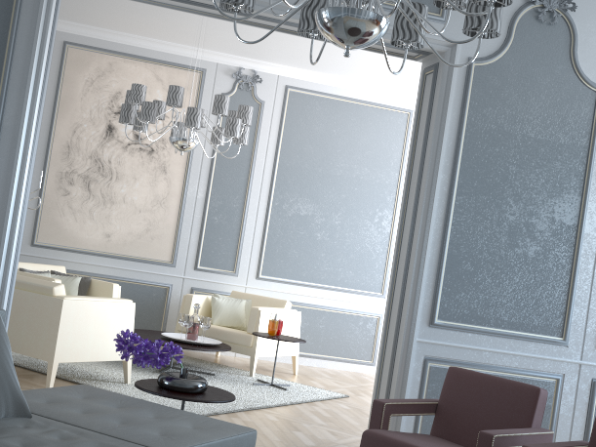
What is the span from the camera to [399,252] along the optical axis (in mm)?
4785

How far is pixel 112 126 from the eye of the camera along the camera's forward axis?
7.72m

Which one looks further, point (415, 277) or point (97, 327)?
point (97, 327)

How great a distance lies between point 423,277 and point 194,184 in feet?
12.4

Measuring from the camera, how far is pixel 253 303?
7556 millimetres

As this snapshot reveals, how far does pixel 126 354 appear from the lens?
130 inches

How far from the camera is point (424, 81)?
4.82 m

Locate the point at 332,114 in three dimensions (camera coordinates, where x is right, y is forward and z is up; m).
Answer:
(0.32, 8.26, 1.03)

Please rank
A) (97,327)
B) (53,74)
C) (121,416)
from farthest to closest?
(53,74) > (97,327) > (121,416)

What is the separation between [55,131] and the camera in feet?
24.9

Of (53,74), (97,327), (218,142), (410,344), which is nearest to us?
(410,344)

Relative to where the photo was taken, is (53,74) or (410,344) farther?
(53,74)

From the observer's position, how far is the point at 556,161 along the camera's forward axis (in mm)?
4774

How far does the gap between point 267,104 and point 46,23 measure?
13.5ft

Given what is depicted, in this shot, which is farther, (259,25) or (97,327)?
(97,327)

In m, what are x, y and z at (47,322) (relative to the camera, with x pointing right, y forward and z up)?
(-1.49, 5.09, -0.59)

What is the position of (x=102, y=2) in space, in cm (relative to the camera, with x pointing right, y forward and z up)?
(-153, 675, 174)

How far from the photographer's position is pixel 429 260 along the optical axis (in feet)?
15.0

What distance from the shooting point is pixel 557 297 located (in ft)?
15.7

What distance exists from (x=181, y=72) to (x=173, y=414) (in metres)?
5.26

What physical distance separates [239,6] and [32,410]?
1.50m

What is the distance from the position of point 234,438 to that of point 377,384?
198 cm

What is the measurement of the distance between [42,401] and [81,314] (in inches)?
89.0
